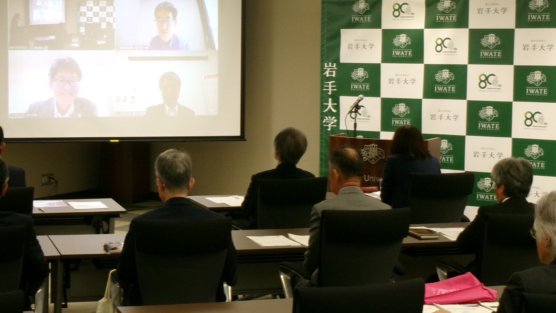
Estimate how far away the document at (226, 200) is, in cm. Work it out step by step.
Edges: (204, 199), (244, 197)
True size ~ 27.1 cm
Size in the image = sqrt((244 - 204)**2 + (199 - 197)**2) = 40 px
Focal length ~ 1250 px
Distance = focal length * true size / size in the image = 1250 * 27.1 / 40 = 846.9 cm
